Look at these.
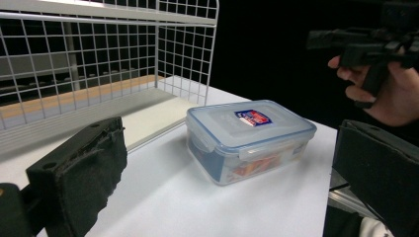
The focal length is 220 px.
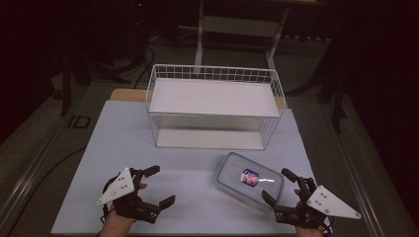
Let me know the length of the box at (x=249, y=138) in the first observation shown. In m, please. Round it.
0.20 m
